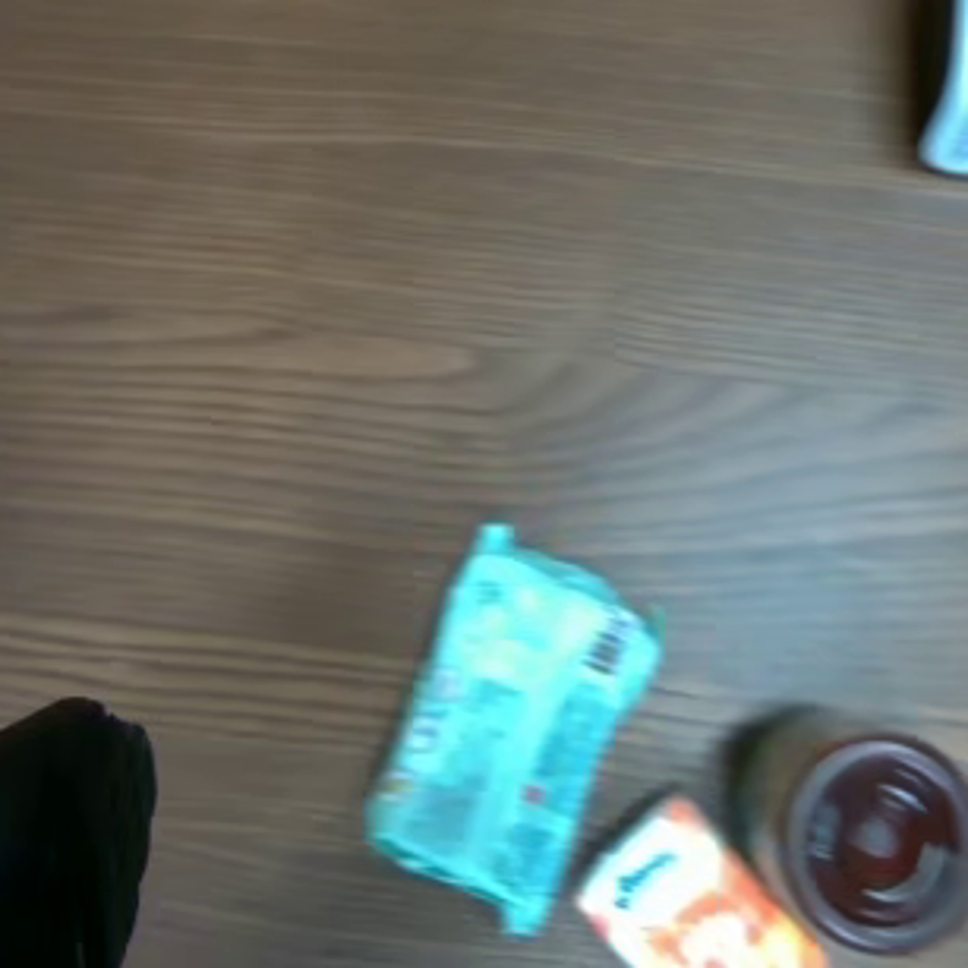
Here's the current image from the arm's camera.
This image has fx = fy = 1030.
A bar sliding in from the right side of the image would reach which one last, the dark red lid or the teal packet at (547, 654)? Answer: the teal packet
If we want the teal packet at (547, 654) and the dark red lid less likely to touch, which way should the teal packet at (547, 654) be nudged sideways in the picture, left or right? Answer: left
Rotating the picture 90 degrees counterclockwise, which would sit farther left, the teal packet at (547, 654) or the dark red lid? Answer: the teal packet
